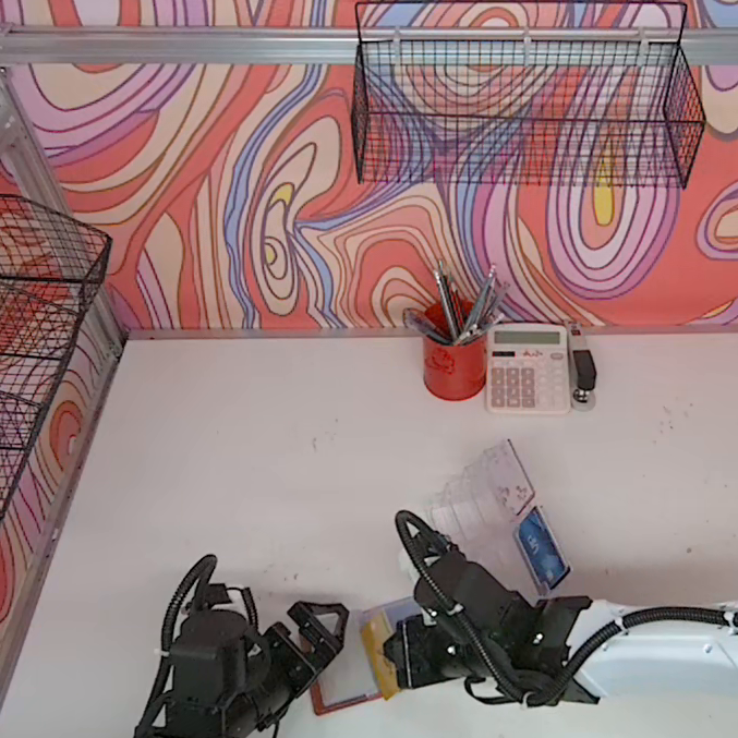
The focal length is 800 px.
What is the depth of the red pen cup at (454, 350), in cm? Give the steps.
Real span ≈ 14.4 cm
Opposite edges: (454, 300), (454, 400)
Span in the image = 400 - 300 = 100 px
Distance from the camera = focal length * real span / span in the image = 800 * 14.4 / 100 = 115.2 cm
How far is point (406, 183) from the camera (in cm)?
109.6
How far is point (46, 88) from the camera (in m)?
0.976
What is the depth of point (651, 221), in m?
1.147
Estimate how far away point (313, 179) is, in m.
1.080
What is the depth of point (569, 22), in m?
0.942
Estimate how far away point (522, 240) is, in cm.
116.8
